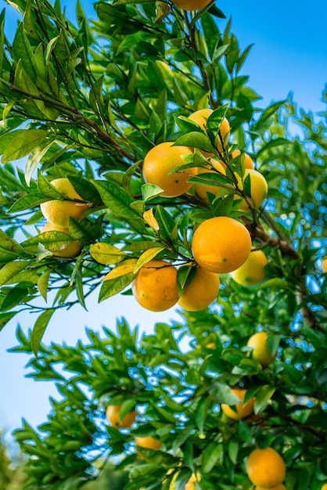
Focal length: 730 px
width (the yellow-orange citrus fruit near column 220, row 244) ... 7.5 centimeters.
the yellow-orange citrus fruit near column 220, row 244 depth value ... 89.0 centimeters.
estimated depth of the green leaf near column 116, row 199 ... 90.8 centimeters.
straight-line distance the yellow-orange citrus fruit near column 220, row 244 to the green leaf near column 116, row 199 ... 14.2 centimeters.
